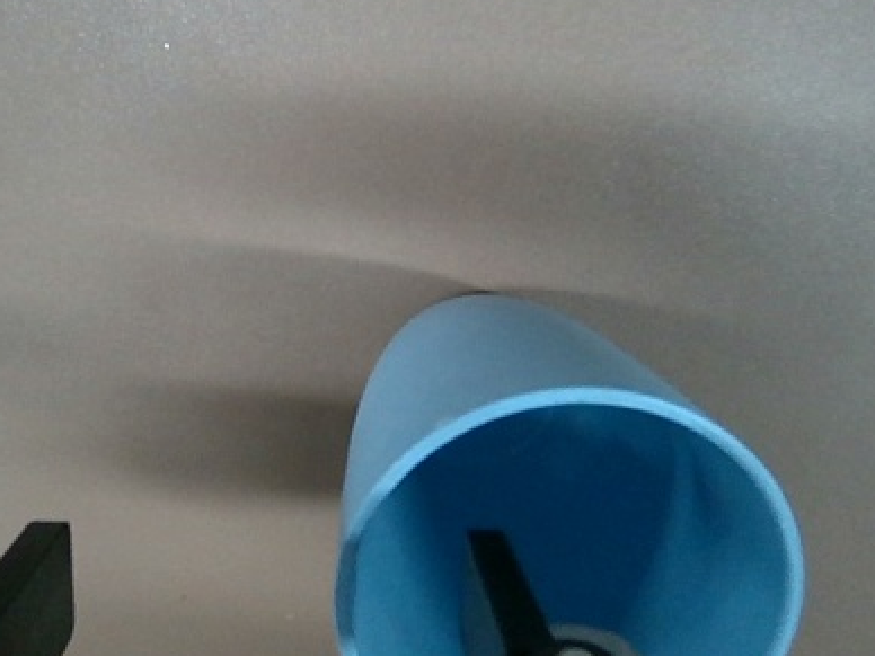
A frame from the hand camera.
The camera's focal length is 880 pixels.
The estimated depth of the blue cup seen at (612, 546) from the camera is 8.2 inches.
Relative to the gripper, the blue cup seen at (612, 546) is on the right.
